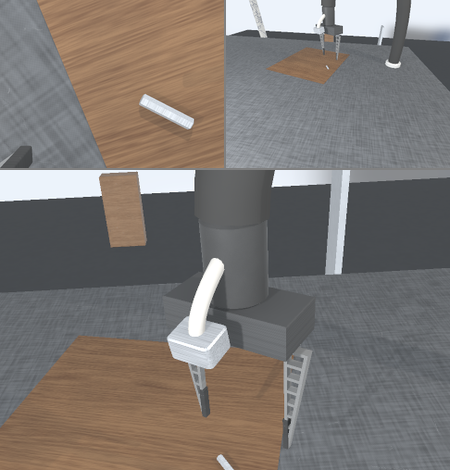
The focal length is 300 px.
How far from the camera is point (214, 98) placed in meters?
0.213

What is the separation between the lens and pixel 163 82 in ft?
0.699

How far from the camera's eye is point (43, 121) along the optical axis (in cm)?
22.8

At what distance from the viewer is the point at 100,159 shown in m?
0.230

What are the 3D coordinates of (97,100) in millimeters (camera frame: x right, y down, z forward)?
(-10, 12, 219)

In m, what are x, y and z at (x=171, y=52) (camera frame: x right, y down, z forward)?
(0.041, -0.022, 0.208)

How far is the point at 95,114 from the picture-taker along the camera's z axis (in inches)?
8.73

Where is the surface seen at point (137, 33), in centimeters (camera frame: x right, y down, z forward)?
(1.8, -3.5, 20.8)

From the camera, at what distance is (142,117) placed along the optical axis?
8.64 inches

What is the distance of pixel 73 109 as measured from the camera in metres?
0.224

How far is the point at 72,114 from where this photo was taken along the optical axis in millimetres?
225

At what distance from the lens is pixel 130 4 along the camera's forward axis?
20.4 centimetres

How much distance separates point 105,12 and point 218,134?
12.0 centimetres
